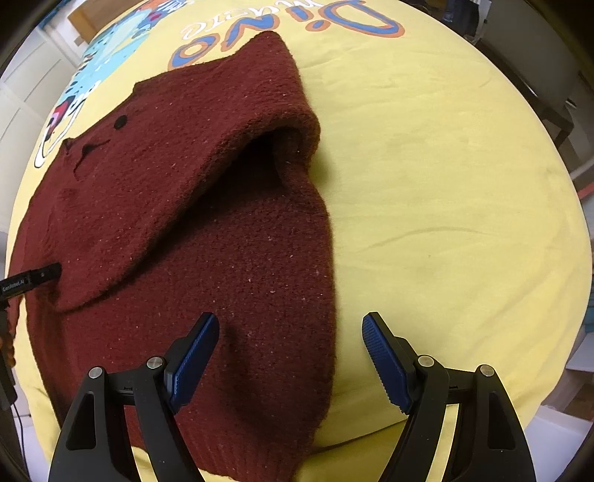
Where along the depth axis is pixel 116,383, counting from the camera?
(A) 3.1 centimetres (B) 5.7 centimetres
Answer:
B
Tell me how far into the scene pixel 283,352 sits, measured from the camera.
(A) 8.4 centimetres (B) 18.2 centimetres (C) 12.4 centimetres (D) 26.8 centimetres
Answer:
C
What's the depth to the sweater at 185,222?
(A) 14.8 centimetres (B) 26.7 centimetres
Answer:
A
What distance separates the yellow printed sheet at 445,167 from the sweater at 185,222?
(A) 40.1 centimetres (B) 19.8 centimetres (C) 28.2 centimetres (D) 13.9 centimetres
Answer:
B
